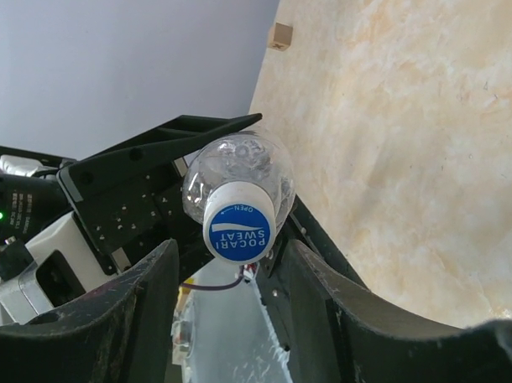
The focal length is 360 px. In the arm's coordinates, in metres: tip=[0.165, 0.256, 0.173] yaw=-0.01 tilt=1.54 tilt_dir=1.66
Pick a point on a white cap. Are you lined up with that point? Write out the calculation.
White cap: pixel (238, 215)
Spot straight below the gripper: (233, 246)
Gap right in the picture ≈ 0.012 m
Gap up in the picture ≈ 0.007 m
Picture right, in the arm's axes = (cos(yaw), sin(yaw)) = (cos(-0.01), sin(-0.01)) = (1.000, -0.010)
Picture up, in the arm's axes = (-sin(yaw), cos(yaw)) = (0.010, 1.000)
Move = gap right · picture right + gap up · picture up = 0.012 · (1.000, -0.010) + 0.007 · (0.010, 1.000) = (0.012, 0.007) m
Target = tip + move = (0.165, 0.256) + (0.012, 0.007) = (0.177, 0.263) m
Length of the move = √(0.012² + 0.007²) = 0.014 m
Lined up (within 0.02 m)? 0.014 < 0.02, so yes
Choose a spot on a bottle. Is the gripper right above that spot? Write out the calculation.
Bottle: pixel (238, 183)
Spot straight below the gripper: (233, 246)
Gap right in the picture ≈ 0.011 m
Gap up in the picture ≈ 0.024 m
Picture right, in the arm's axes = (cos(yaw), sin(yaw)) = (cos(-0.01), sin(-0.01)) = (1.000, -0.010)
Picture up, in the arm's axes = (-sin(yaw), cos(yaw)) = (0.010, 1.000)
Move = gap right · picture right + gap up · picture up = 0.011 · (1.000, -0.010) + 0.024 · (0.010, 1.000) = (0.011, 0.024) m
Target = tip + move = (0.165, 0.256) + (0.011, 0.024) = (0.176, 0.280) m
Length of the move = √(0.011² + 0.024²) = 0.026 m
Lined up (within 0.02 m)? 0.026 ≥ 0.02, so no
